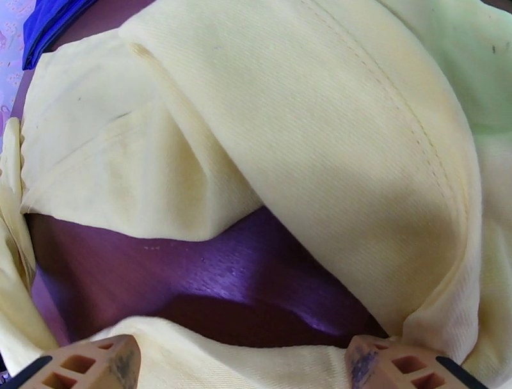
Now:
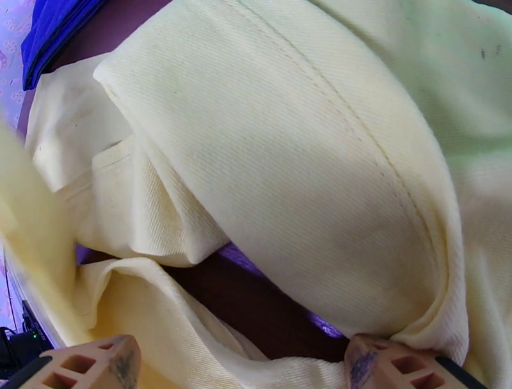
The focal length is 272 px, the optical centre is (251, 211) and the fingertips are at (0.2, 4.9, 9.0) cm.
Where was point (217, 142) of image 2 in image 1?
[258, 100]
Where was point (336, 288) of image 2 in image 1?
[368, 254]
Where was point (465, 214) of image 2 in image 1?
[485, 191]
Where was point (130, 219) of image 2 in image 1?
[139, 190]
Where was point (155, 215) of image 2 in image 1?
[172, 182]
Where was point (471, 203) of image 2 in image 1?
[490, 181]
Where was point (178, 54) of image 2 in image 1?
[219, 14]
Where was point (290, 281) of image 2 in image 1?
[325, 245]
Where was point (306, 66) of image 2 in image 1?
[347, 37]
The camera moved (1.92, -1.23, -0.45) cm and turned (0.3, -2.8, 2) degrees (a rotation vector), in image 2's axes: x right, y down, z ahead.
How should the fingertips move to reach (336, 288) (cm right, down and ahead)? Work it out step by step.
Match in image 1: (368, 254)
Lens distortion: too large to triangulate
Depth ≈ 8.3 cm
Right of the camera ≈ 2.8 cm
Down from the camera ≈ 2.5 cm
From the fingertips = (right, down, depth) − fingertips = (2.8, 2.5, 8.3) − (0.2, 4.9, 9.0) = (2.6, -2.4, -0.7) cm
Between the fingers? no
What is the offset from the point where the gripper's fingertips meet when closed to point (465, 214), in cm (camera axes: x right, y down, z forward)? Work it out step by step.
Match in image 1: (485, 191)
Lens distortion: too large to triangulate
Depth ≈ 7.5 cm
Right of the camera ≈ 8.0 cm
Down from the camera ≈ 0.1 cm
From the fingertips = (right, down, depth) − fingertips = (8.0, 0.1, 7.5) − (0.2, 4.9, 9.0) = (7.8, -4.8, -1.5) cm
Between the fingers? no
